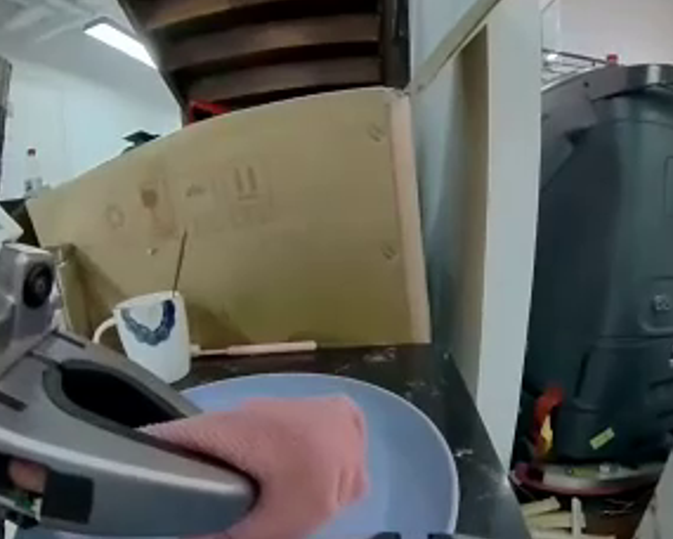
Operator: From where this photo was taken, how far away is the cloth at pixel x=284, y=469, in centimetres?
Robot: 12.3 centimetres
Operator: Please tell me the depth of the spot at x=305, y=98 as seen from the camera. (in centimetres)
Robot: 35.8 centimetres
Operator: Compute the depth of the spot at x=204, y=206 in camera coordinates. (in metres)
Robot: 0.408 metres
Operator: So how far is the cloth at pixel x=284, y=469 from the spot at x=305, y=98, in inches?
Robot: 13.3 inches
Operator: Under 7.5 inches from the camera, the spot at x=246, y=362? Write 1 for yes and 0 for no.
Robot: 0
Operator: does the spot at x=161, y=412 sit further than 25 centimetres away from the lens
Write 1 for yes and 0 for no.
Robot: 0
